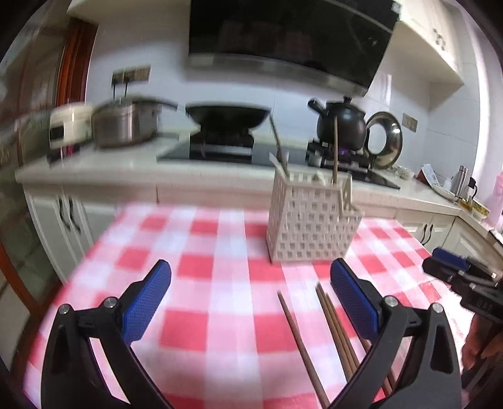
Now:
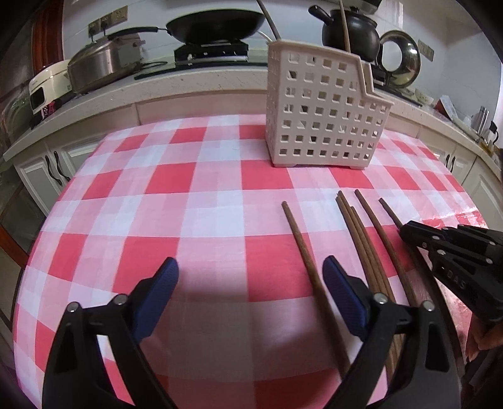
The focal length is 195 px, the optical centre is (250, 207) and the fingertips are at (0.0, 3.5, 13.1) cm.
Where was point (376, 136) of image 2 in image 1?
[349, 239]
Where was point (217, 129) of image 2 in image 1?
[227, 224]
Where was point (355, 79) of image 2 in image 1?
[336, 203]
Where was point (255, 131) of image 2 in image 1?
[258, 230]
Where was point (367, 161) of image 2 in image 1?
[342, 255]
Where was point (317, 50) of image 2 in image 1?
[311, 187]
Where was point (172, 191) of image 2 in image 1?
[198, 279]
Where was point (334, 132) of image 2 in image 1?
[317, 240]
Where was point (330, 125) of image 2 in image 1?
[315, 235]
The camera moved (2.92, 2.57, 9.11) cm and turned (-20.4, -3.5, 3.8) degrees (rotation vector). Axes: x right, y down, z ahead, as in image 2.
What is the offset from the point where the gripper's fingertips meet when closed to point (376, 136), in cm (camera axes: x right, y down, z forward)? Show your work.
Match in image 1: (349, 239)
Lens distortion: too large to triangulate
Estimated depth ≈ 19.7 cm
Right of the camera ≈ 16.0 cm
Down from the camera ≈ -9.0 cm
Offset = (right, down, depth) − fingertips = (16.0, -9.0, 19.7) − (0.0, 3.5, 13.1) = (16.0, -12.5, 6.6) cm
Between the fingers? no
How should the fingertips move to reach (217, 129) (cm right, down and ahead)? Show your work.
Match in image 1: (227, 224)
Lens distortion: too large to triangulate
Estimated depth ≈ 30.7 cm
Right of the camera ≈ -5.7 cm
Down from the camera ≈ -13.1 cm
Offset = (right, down, depth) − fingertips = (-5.7, -13.1, 30.7) − (0.0, 3.5, 13.1) = (-5.7, -16.6, 17.6) cm
Between the fingers? no
